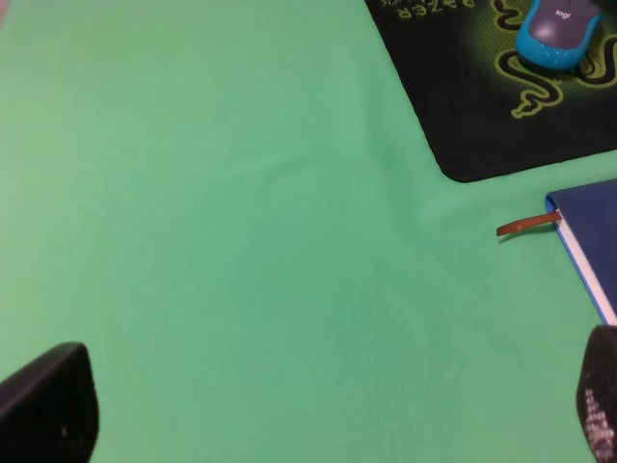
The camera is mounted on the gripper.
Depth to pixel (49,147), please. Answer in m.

roughly 0.457 meters

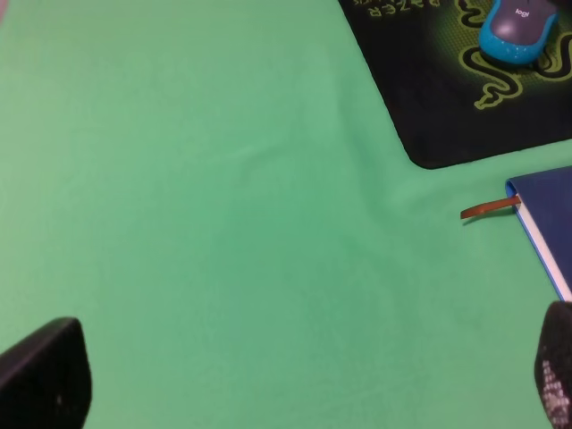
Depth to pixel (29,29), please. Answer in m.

roughly 0.528 meters

